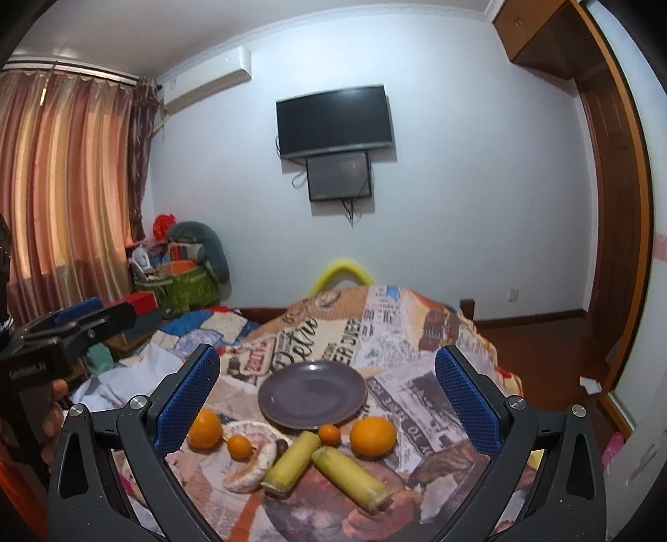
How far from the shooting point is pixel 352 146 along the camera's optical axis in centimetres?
144.2

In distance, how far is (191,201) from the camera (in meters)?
1.845

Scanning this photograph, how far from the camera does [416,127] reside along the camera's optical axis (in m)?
1.389

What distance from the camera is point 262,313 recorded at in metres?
1.220

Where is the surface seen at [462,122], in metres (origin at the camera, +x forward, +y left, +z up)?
(1.302, -0.902, 1.020)

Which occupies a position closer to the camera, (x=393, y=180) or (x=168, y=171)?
(x=393, y=180)

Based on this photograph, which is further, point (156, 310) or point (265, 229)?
point (265, 229)

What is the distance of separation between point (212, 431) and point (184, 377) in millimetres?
308

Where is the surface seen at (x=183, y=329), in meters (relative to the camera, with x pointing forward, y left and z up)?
(1.060, 0.668, -0.247)

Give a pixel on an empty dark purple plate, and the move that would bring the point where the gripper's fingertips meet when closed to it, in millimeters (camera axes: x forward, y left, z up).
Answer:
[312,394], offset (313, 27, -180)

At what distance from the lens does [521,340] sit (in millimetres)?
1409

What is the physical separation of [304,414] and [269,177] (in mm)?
1623

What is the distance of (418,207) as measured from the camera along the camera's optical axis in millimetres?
1529

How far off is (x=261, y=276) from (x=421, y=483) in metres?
1.769

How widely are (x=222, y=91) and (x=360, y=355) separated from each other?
84.52 inches

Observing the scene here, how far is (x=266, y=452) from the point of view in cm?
27.2

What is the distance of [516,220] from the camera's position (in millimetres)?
1391

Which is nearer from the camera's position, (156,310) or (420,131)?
(156,310)
